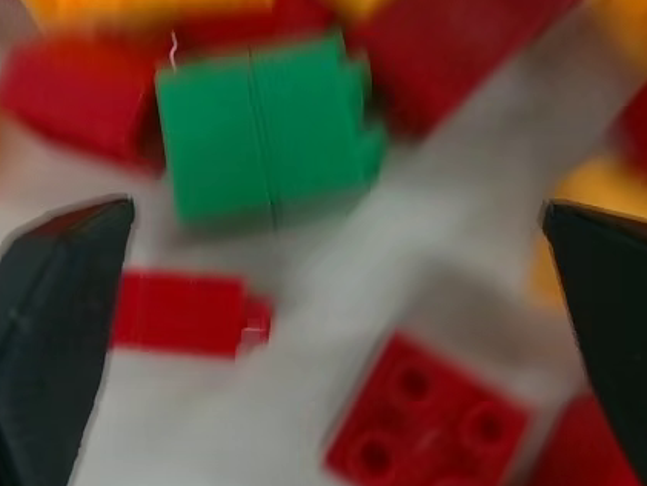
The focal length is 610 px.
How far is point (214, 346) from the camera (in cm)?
11.7
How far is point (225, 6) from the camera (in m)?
0.136
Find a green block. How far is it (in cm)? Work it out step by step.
Position in the image: (215, 160)
Edges: (201, 63), (224, 218)
Span in pixels = √((224 − 201)² + (218 − 63)²) = 157 px
True span ≈ 3.1 cm
Depth = focal length × true span ÷ span in pixels = 610 × 3.1 ÷ 157 = 12.0 cm
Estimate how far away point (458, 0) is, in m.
0.134
